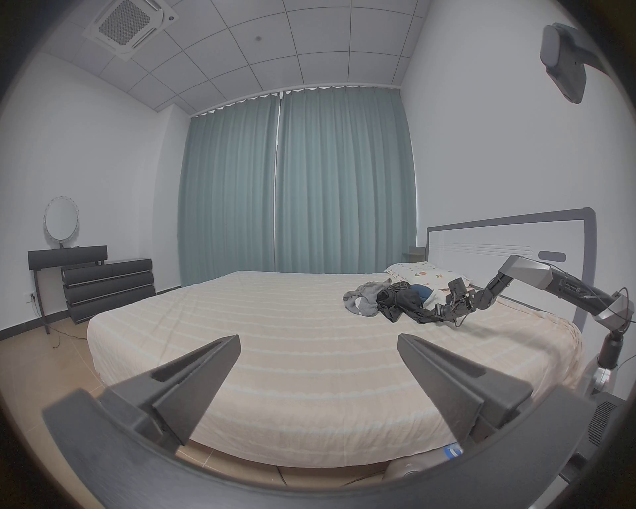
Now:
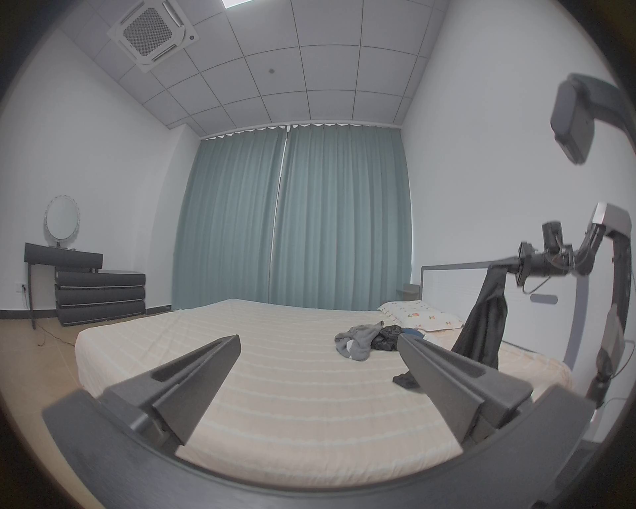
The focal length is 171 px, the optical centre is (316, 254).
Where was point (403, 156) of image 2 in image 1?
[403, 116]
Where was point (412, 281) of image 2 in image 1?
[418, 243]
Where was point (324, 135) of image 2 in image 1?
[319, 99]
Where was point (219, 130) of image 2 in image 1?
[208, 105]
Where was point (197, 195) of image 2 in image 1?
[194, 173]
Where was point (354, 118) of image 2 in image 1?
[350, 79]
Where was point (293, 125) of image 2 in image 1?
[286, 92]
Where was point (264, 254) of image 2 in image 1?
[267, 225]
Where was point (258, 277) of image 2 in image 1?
[263, 248]
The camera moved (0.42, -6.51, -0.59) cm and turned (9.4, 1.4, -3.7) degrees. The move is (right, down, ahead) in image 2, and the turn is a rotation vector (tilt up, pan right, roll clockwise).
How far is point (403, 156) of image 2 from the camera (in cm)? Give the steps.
In image 1: (403, 116)
Lens distortion: too large to triangulate
Estimated depth ~ 201.0 cm
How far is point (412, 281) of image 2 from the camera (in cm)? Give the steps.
In image 1: (418, 243)
Lens distortion: too large to triangulate
Estimated depth ~ 181.2 cm
